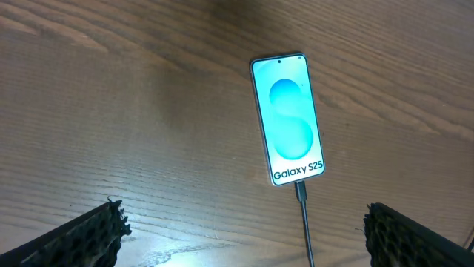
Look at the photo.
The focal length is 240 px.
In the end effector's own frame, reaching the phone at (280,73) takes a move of 47 mm to the right, 14 mm up and 206 mm forward.
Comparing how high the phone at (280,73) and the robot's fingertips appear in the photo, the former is higher.
